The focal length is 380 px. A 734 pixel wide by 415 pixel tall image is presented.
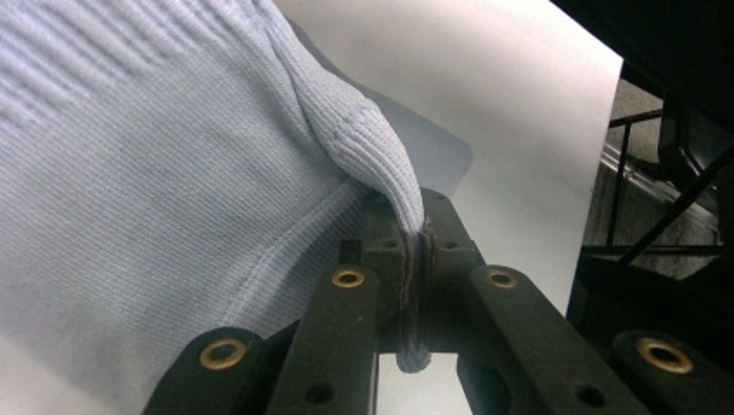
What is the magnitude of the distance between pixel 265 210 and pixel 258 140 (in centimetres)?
2.4

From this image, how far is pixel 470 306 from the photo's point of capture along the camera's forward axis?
73 mm

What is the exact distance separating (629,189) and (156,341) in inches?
50.09

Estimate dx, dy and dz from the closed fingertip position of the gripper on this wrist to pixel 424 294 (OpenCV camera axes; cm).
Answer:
(0.4, 1.3, -2.7)

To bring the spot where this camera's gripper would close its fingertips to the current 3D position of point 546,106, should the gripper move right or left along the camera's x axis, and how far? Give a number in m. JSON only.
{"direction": "right", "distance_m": 0.108}

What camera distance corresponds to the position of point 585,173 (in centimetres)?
23.1

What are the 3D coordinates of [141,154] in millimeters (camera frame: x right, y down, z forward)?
(-71, -17, 117)

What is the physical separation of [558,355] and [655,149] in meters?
1.37

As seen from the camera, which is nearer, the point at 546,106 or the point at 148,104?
the point at 148,104

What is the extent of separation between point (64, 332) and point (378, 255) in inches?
3.82

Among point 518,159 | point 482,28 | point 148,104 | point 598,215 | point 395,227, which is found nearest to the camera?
point 395,227

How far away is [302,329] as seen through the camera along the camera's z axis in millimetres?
61

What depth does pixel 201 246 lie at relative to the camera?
122 millimetres

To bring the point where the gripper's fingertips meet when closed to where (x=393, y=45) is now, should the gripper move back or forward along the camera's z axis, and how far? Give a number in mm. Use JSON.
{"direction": "forward", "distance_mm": 123}

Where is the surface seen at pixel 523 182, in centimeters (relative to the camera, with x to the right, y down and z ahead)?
(9.0, -1.5, 21.5)

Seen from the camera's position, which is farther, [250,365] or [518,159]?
[518,159]

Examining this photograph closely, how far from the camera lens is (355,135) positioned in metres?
0.10

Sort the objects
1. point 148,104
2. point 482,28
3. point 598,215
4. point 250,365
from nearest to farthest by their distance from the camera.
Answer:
point 250,365, point 148,104, point 482,28, point 598,215

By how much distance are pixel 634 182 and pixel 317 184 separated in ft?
4.12

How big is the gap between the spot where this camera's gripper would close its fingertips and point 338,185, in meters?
0.03

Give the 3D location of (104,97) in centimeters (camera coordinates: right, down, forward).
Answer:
(-8.1, -3.4, 11.5)

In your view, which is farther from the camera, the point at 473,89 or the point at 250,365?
the point at 473,89

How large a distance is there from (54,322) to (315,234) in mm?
79

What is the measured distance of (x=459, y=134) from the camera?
0.22 meters

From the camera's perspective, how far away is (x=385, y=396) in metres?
0.15

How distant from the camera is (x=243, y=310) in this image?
11.8 centimetres

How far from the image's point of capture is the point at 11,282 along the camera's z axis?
0.337ft
